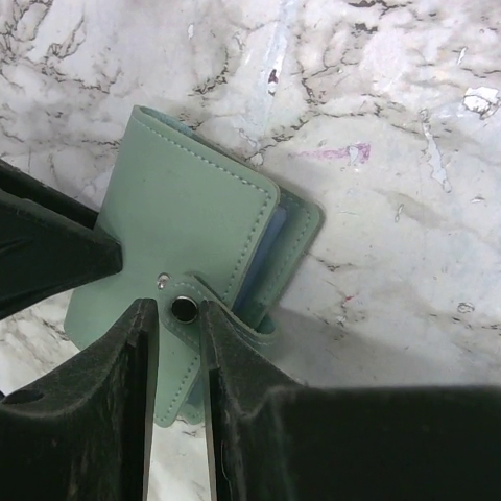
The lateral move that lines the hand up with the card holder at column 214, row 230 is 1.2 cm to the right.
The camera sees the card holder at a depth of 15.1 cm.
